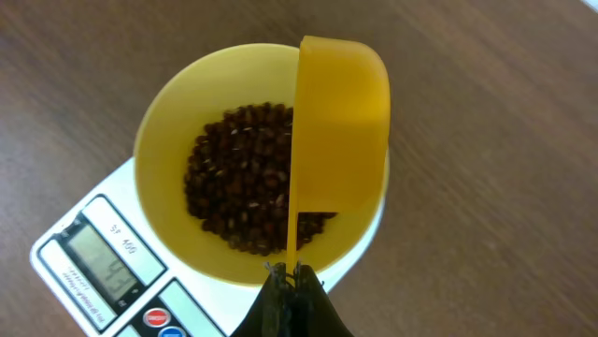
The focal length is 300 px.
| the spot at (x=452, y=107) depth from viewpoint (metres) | 0.253 |
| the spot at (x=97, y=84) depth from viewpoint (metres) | 0.239 |
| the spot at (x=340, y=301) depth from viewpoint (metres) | 0.210 |
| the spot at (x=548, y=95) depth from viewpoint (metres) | 0.262 |
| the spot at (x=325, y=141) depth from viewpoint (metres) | 0.095 |
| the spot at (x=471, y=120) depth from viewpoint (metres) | 0.251 |
